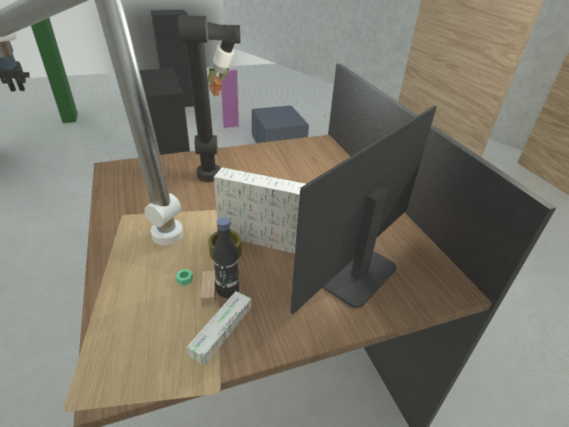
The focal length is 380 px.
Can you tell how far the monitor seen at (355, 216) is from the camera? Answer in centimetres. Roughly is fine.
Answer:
The estimated depth of the monitor seen at (355, 216) from the camera is 91 cm.
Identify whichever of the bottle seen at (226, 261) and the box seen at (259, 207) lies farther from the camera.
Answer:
Of the bottle seen at (226, 261) and the box seen at (259, 207), the one farther from the camera is the box.
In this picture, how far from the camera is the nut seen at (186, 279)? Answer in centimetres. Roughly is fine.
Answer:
The distance between the lens and the nut seen at (186, 279) is 102 cm.
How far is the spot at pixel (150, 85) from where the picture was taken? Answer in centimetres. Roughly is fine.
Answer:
The spot at pixel (150, 85) is at a depth of 221 cm.
